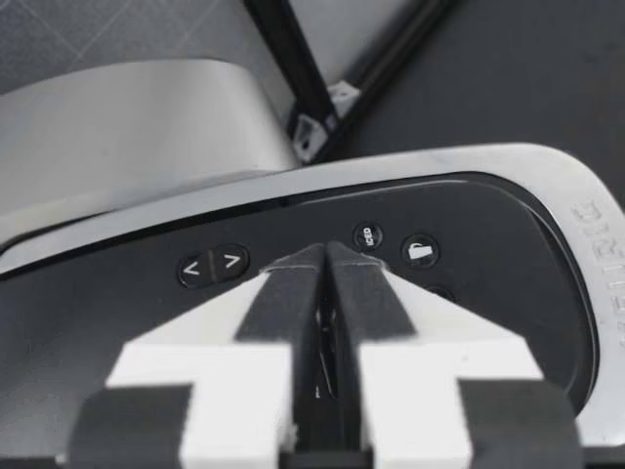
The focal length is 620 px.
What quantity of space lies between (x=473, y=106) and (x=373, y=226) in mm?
359

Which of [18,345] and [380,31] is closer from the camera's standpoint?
[18,345]

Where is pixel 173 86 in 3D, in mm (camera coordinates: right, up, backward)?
(-58, 53, -228)

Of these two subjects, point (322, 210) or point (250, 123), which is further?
point (250, 123)

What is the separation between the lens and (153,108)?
221 millimetres

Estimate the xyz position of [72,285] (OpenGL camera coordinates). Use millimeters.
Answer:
(-76, -16, -181)

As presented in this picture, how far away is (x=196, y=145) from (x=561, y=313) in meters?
0.13

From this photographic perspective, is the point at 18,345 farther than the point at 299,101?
No

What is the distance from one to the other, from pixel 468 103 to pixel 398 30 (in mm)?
89

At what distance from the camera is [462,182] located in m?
0.18

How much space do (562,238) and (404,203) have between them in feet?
0.15

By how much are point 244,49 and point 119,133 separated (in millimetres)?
188

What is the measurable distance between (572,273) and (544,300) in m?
0.02

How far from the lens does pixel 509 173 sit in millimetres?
186

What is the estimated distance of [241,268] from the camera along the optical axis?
17.6cm

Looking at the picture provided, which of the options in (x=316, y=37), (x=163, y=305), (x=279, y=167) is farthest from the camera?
(x=316, y=37)

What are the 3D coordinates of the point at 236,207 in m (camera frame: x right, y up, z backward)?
(-0.028, 0.007, -0.185)

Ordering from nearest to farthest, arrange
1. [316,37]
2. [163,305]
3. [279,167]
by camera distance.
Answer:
1. [163,305]
2. [279,167]
3. [316,37]

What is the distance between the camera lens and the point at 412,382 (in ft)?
0.20

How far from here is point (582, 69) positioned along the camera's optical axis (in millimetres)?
493

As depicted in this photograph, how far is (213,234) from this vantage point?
180 mm

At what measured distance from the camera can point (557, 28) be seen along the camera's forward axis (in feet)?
1.66

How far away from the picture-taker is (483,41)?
520 mm
